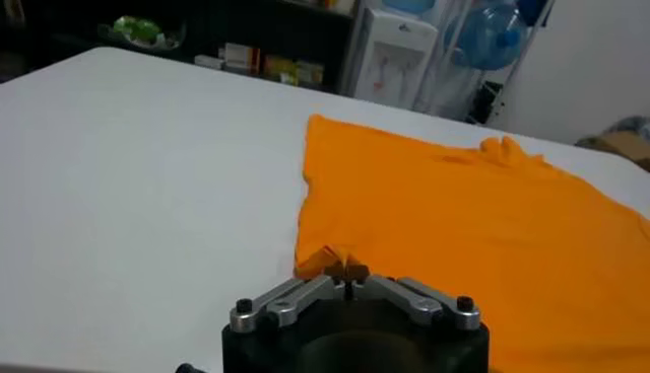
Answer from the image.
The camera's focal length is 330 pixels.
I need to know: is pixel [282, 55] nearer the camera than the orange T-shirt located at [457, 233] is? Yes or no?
no

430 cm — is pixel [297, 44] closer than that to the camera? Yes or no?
yes

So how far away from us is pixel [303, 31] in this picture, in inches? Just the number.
68.4

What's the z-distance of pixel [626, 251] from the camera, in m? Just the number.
0.448

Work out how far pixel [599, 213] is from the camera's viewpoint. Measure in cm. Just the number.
51.9

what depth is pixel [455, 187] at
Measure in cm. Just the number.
49.9

